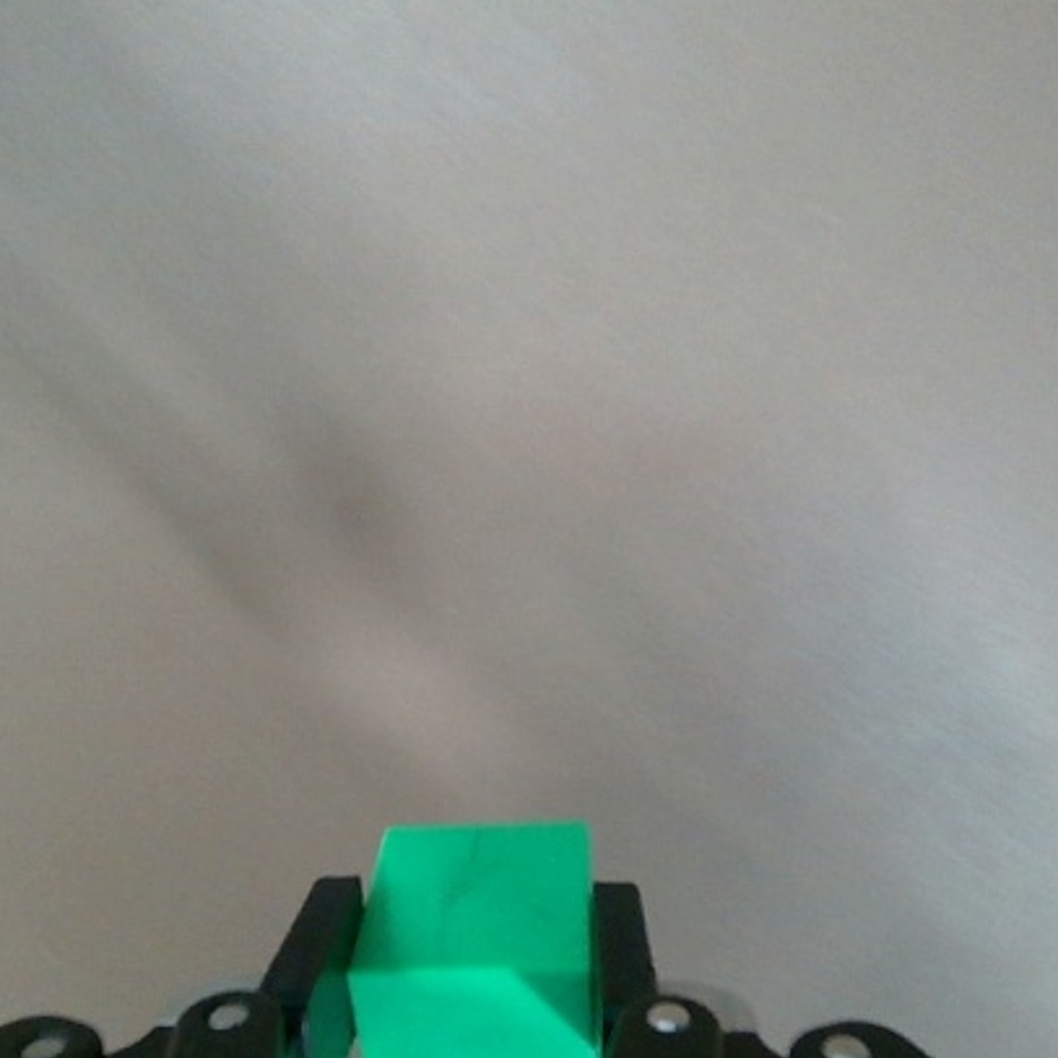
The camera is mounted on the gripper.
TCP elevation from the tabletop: 9 centimetres
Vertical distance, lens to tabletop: 22 centimetres
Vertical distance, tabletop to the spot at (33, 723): 0 centimetres
